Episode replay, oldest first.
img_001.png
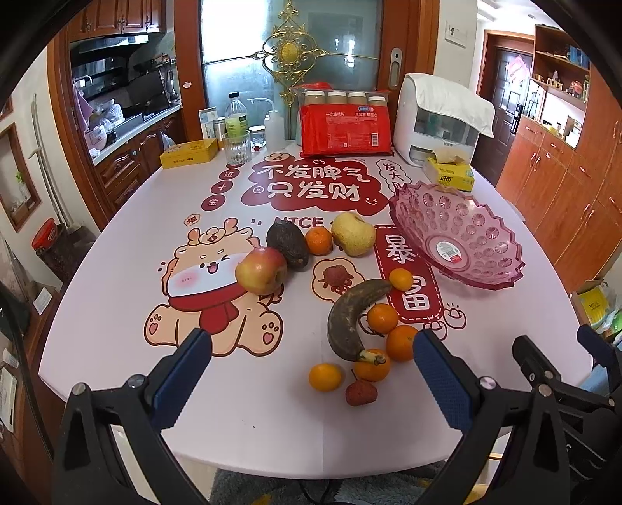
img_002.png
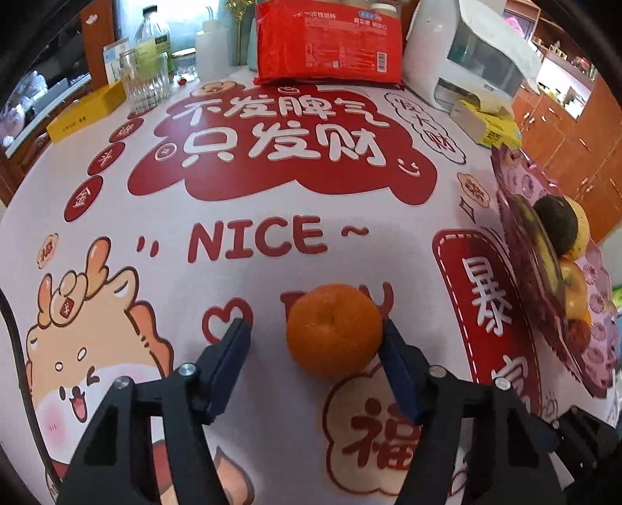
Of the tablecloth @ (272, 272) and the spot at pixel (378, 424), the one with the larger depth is the tablecloth @ (272, 272).
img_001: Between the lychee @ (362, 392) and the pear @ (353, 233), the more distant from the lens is the pear.
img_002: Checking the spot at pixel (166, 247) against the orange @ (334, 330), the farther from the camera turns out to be the spot at pixel (166, 247).
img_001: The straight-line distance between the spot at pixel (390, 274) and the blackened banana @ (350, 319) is 4 inches.
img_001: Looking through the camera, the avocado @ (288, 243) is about 13 inches away.
